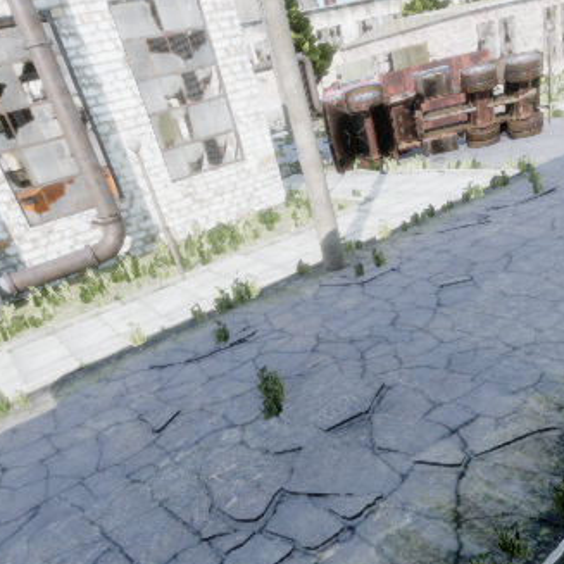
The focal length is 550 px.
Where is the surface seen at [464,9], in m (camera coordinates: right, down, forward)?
(11.43, -16.30, 35.67)

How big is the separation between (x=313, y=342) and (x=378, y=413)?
268 centimetres

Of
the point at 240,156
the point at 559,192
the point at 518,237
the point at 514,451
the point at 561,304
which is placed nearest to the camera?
the point at 514,451

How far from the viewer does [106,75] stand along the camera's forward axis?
18.1 metres

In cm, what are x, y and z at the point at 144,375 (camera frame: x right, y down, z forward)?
(-236, 170, 988)

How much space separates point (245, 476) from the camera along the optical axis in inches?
245

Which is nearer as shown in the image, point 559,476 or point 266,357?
point 559,476

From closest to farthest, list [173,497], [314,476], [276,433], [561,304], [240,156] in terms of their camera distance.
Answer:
[314,476], [173,497], [276,433], [561,304], [240,156]

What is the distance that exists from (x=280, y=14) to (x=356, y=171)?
1262 centimetres

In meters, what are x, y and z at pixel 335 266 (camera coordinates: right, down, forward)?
(1.25, -0.27, 12.37)

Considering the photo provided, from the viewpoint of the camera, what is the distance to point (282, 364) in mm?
8791

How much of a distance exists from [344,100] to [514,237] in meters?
12.7

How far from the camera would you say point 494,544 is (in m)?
4.34

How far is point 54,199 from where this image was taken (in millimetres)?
20493

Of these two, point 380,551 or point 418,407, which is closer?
point 380,551

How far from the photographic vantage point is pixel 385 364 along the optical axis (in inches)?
310

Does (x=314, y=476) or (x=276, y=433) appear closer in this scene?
(x=314, y=476)

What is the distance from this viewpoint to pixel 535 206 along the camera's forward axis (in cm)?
1308

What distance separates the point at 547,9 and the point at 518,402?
44.1 metres

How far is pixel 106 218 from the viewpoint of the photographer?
17.4 meters

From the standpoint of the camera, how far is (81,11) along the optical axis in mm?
17663

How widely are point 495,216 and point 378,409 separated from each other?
8078 millimetres

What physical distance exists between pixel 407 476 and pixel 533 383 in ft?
7.10
